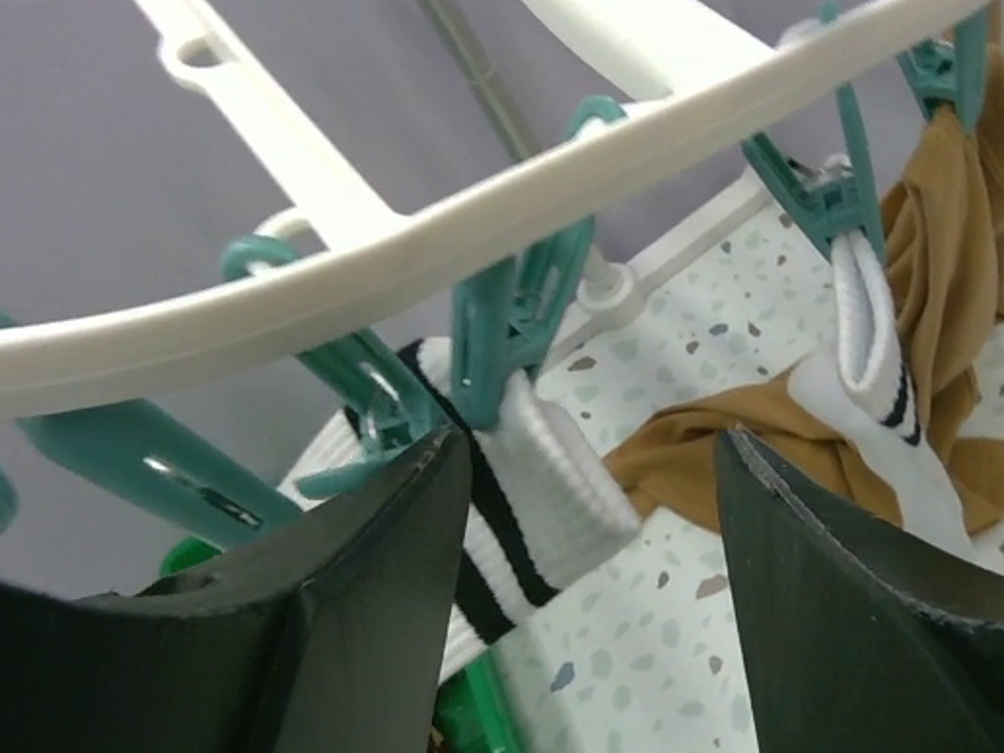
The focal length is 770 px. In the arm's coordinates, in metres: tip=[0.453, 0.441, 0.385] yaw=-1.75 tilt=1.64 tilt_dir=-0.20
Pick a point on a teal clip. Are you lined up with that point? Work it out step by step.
Teal clip: pixel (508, 308)
Where the gripper would land if it went straight down: (588, 440)
Error right in the picture ~ -0.008 m
Error up in the picture ~ 0.019 m
Picture right, in the arm's axes = (cos(yaw), sin(yaw)) = (cos(-1.75), sin(-1.75)) = (-0.178, -0.984)
Picture up, in the arm's axes = (-sin(yaw), cos(yaw)) = (0.984, -0.178)
Move = error right * picture right + error up * picture up = -0.008 * (-0.178, -0.984) + 0.019 * (0.984, -0.178) = (0.020, 0.004) m
Target = tip + move = (0.453, 0.441) + (0.020, 0.004) = (0.473, 0.445) m
Length of the move = sqrt(0.020**2 + 0.004**2) = 0.02040 m
Lined up (within 0.02 m)? 0.02040 >= 0.02, so no
